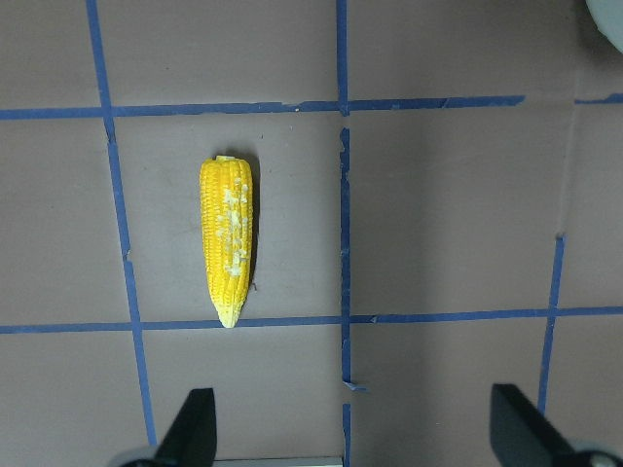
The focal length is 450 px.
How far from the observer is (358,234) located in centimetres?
49.0

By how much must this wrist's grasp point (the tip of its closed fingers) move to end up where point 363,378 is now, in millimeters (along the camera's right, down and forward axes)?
(46, 114, 378)

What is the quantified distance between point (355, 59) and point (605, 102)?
0.259 metres

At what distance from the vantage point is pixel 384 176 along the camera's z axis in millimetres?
473

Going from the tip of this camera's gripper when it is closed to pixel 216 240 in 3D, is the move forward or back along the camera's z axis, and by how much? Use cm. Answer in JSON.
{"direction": "forward", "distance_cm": 28.0}

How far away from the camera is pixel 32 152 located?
45.9 centimetres

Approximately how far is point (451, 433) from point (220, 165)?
1.404 ft

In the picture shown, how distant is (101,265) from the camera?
49.4 centimetres

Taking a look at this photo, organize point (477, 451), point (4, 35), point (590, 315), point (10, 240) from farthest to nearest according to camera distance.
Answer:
point (477, 451), point (590, 315), point (10, 240), point (4, 35)

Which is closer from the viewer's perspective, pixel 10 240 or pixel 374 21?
pixel 374 21

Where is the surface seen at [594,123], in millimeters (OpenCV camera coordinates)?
(288, -115, 462)

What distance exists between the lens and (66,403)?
540mm

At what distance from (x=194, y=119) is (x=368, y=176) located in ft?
0.613

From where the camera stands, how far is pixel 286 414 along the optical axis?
0.550m

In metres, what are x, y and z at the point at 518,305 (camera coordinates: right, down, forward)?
(0.234, 0.080, 0.516)

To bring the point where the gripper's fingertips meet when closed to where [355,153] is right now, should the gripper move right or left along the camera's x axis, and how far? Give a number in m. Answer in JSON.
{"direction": "right", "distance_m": 0.031}

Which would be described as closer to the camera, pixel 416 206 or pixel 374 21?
pixel 374 21

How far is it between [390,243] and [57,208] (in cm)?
35.6

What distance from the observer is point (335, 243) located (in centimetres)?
49.2

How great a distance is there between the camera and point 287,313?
0.514 meters

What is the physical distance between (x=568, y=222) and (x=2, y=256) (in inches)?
24.28

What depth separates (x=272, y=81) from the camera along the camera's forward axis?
0.445 metres

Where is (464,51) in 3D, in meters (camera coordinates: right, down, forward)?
(0.147, -0.180, 0.441)

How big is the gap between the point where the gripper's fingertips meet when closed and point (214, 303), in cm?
33.1

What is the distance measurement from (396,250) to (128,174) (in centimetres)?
29.5

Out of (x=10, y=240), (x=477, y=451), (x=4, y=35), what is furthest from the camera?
(x=477, y=451)

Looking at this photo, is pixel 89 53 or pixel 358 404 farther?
pixel 358 404
